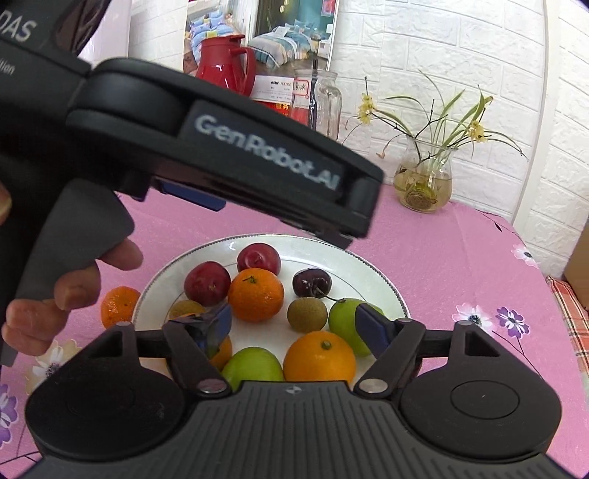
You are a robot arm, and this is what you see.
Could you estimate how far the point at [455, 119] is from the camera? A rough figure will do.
approximately 42 cm
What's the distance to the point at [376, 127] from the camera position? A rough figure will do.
approximately 50 cm
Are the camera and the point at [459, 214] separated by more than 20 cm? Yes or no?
yes
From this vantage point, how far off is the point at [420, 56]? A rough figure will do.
approximately 39 cm
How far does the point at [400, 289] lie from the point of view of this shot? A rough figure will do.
approximately 26 cm
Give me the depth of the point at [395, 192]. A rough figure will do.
approximately 50 cm
